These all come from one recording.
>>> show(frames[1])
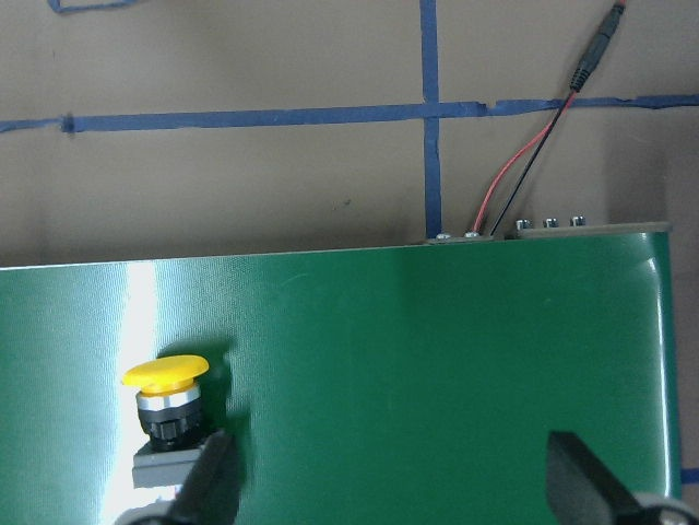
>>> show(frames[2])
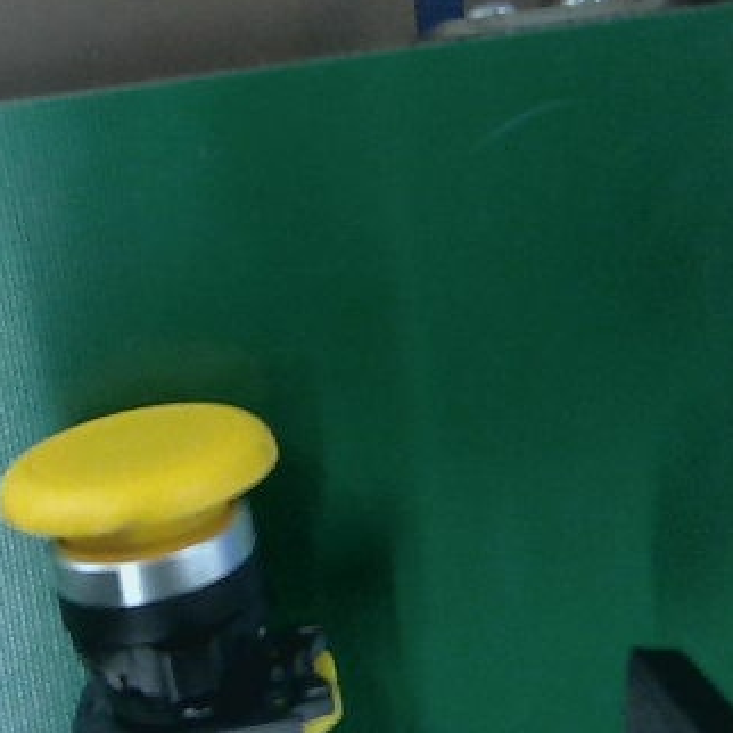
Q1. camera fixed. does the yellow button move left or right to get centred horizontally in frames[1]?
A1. right

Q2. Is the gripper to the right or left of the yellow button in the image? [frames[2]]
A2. right

